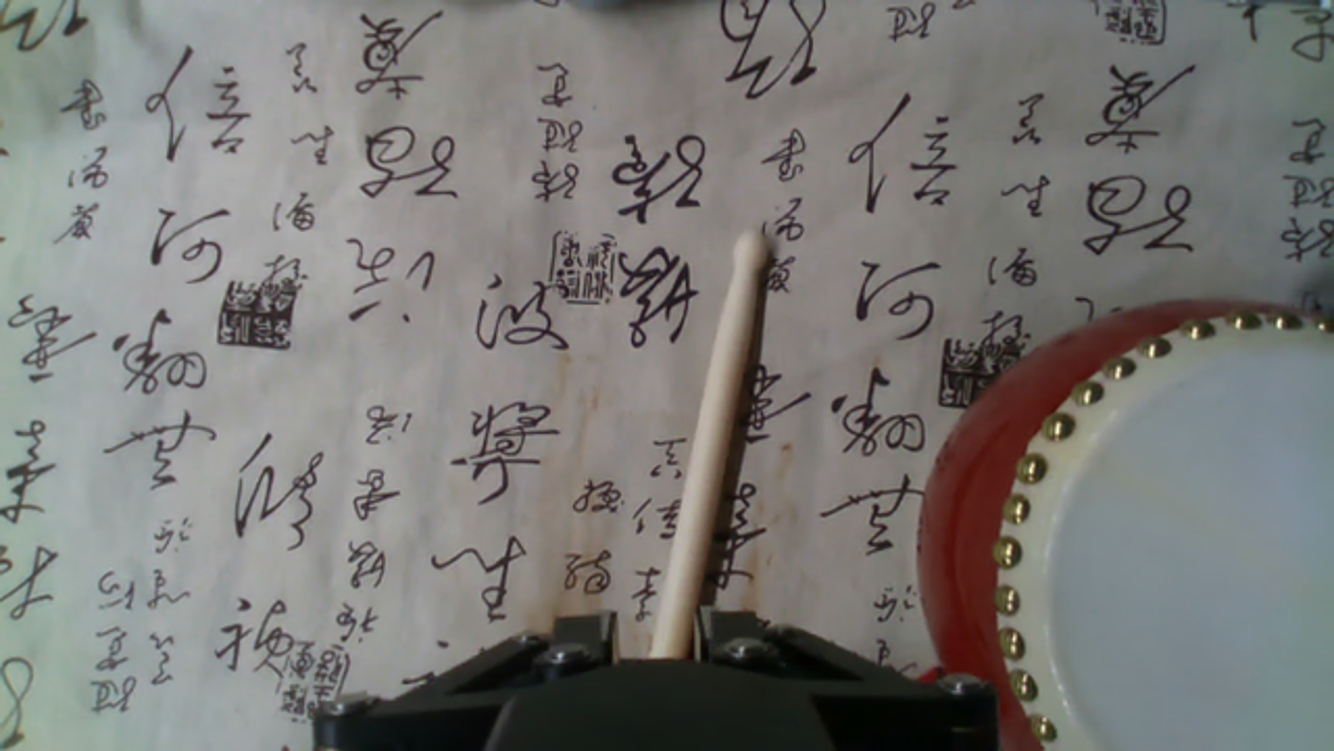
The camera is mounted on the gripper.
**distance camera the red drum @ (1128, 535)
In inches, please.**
10.6 inches.

